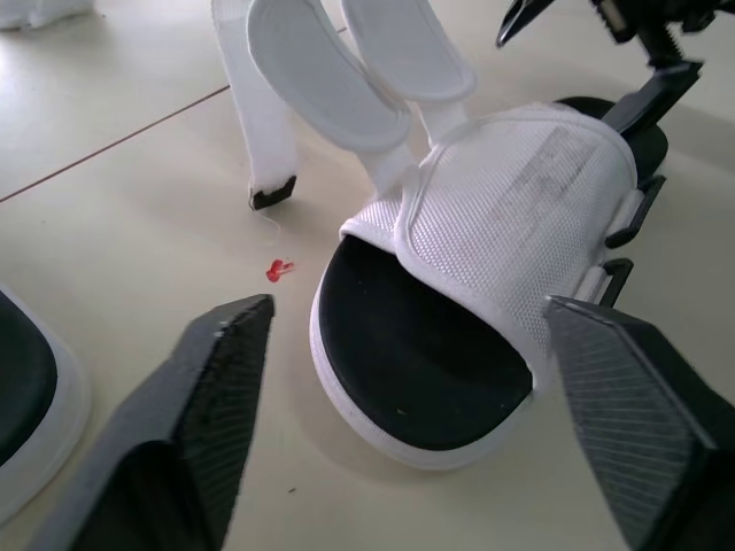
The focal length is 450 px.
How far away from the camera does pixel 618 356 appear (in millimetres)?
73

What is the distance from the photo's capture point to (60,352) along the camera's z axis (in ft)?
0.548

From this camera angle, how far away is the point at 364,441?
14.5cm

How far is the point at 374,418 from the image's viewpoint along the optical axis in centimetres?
14.1

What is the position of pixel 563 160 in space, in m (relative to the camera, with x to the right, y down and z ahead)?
(0.074, -0.044, 0.172)

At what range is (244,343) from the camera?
8.0 cm

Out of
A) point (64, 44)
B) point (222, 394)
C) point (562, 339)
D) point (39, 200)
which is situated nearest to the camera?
point (222, 394)

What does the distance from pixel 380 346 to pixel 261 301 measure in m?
0.073

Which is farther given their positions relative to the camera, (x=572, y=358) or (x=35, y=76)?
(x=35, y=76)

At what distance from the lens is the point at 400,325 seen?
0.526ft

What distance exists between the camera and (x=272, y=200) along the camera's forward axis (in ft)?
0.743

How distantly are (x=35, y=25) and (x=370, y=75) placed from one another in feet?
1.090

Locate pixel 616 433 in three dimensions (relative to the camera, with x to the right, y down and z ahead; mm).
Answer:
(41, 26, 74)

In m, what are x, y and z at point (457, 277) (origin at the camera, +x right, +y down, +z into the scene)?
(0.028, 0.000, 0.146)

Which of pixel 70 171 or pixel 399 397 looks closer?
pixel 399 397

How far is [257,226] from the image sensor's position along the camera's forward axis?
22.7cm

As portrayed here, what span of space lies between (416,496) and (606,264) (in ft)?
0.344

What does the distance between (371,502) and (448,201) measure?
10.4cm

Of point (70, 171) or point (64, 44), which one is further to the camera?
point (64, 44)

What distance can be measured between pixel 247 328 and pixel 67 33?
0.395 m

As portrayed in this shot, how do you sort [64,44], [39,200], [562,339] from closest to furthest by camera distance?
[562,339] < [39,200] < [64,44]

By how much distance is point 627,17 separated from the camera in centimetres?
21.3

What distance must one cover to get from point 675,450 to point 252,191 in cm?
19.7
